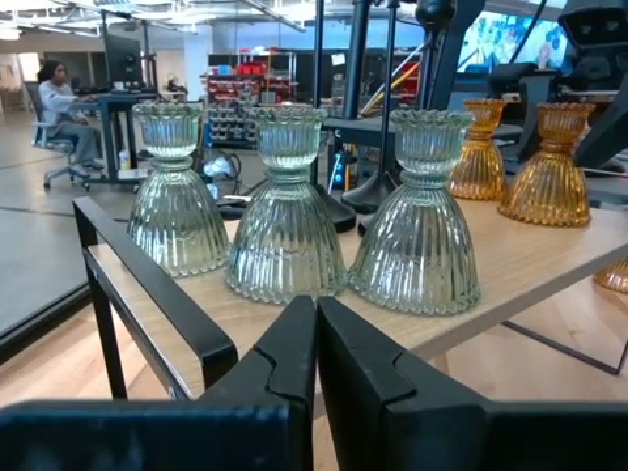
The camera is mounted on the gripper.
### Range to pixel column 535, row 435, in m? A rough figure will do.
approximately 0.04 meters

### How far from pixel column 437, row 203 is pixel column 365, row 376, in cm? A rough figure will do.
approximately 14 centimeters

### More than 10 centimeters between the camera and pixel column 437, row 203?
yep

